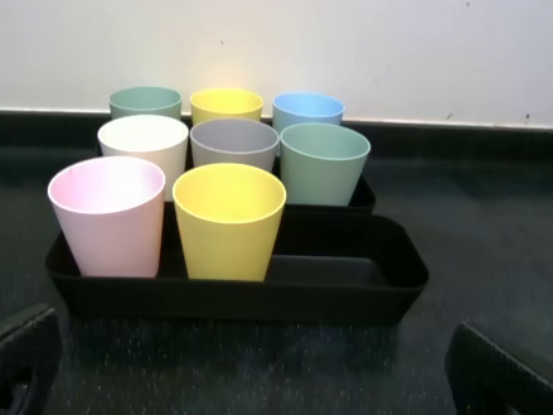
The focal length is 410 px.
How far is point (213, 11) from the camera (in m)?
0.425
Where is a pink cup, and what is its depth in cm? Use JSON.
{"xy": [106, 191], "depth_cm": 30.3}
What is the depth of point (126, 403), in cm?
23.6
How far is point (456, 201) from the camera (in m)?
0.446
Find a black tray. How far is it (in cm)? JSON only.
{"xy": [347, 274], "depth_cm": 33.9}
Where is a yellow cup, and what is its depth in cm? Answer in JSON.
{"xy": [229, 193], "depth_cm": 30.3}
